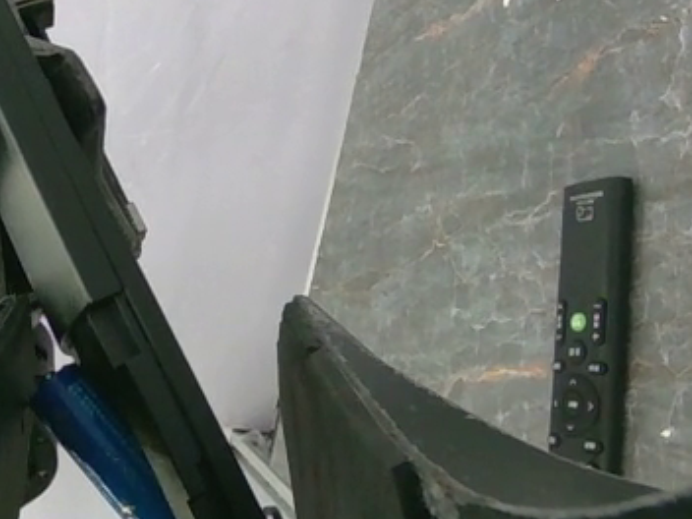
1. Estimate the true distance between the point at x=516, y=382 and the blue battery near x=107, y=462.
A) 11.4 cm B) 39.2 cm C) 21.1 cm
B
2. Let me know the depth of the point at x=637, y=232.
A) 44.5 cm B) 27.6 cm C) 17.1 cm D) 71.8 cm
A
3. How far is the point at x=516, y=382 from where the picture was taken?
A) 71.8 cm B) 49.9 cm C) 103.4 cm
B
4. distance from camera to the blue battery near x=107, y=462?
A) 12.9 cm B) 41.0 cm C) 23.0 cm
A
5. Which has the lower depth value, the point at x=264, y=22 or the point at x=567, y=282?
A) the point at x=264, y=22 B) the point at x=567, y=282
B
